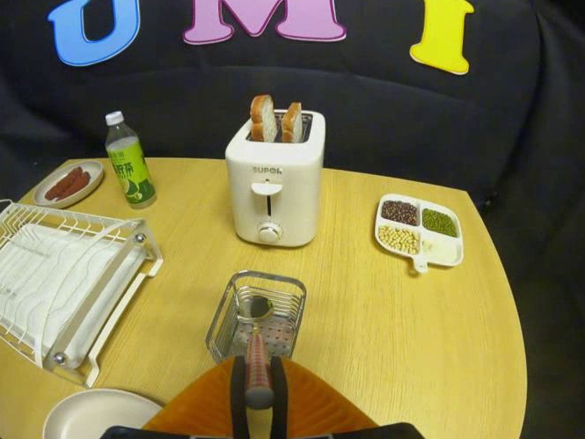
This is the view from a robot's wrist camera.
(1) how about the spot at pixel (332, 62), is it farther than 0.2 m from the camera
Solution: yes
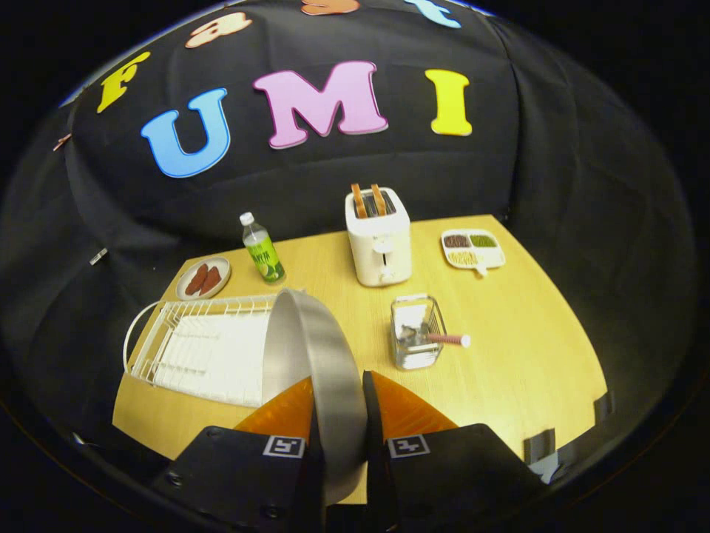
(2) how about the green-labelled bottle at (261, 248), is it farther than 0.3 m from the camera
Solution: yes
